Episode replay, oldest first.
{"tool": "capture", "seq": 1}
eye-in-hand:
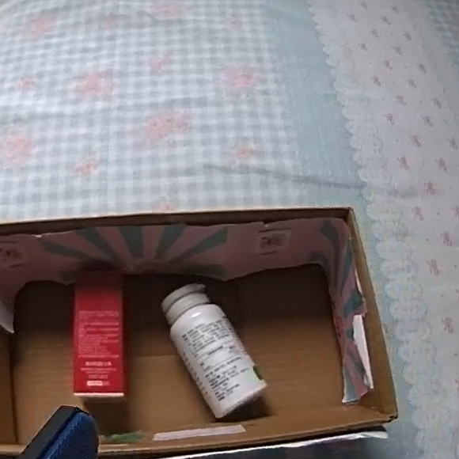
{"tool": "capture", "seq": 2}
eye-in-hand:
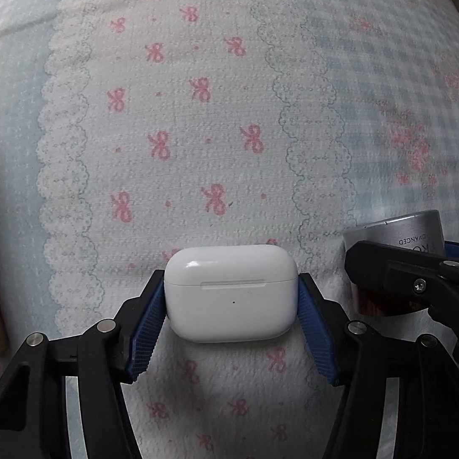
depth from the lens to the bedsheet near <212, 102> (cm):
13.0
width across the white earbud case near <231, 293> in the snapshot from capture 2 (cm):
5.3
